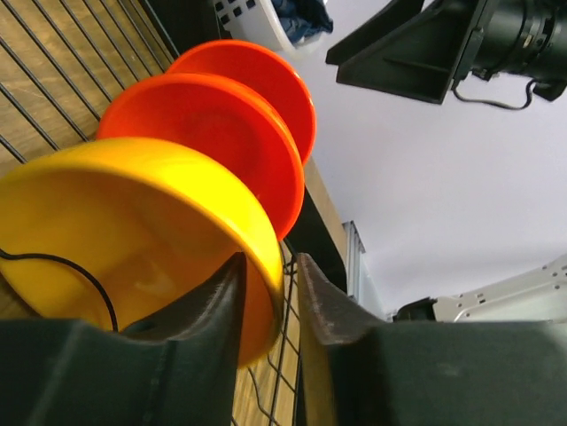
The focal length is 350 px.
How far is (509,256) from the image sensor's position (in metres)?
0.774

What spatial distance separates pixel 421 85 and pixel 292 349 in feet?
0.825

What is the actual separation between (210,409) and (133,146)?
0.079 metres

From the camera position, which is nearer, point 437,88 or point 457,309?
point 437,88

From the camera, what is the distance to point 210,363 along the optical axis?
0.078m

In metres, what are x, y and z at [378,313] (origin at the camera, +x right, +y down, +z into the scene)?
(0.226, 0.235, 0.843)

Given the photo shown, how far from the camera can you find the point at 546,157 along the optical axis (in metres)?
0.649

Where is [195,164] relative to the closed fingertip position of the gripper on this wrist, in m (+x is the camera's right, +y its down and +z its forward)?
(-0.023, -0.036, -0.035)

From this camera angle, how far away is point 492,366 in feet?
0.102

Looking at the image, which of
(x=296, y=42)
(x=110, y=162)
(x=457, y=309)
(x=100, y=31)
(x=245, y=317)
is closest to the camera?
(x=110, y=162)

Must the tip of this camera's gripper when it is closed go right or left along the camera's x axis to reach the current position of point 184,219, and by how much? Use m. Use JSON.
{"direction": "left", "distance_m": 0.043}

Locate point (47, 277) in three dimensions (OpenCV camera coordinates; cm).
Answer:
(-10.4, 2.6, 14.9)

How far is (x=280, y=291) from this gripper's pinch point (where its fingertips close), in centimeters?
3.2

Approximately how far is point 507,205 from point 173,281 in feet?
2.457

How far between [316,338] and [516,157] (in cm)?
75.5

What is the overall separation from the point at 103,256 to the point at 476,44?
28.7cm

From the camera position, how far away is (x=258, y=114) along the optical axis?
164mm

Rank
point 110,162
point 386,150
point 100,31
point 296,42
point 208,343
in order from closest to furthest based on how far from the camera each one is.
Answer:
point 208,343, point 110,162, point 100,31, point 296,42, point 386,150

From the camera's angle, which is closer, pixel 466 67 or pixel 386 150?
pixel 466 67

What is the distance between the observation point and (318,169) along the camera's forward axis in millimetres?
757

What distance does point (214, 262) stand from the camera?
0.175 meters

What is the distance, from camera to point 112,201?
15.6 centimetres

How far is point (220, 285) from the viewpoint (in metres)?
0.105

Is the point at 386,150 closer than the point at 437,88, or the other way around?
the point at 437,88

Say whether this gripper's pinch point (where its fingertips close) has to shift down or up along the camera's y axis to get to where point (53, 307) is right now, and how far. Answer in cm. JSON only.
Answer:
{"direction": "down", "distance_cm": 2.1}

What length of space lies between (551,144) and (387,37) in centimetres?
56.9

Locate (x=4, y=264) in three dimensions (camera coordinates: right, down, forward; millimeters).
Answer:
(-112, 19, 137)
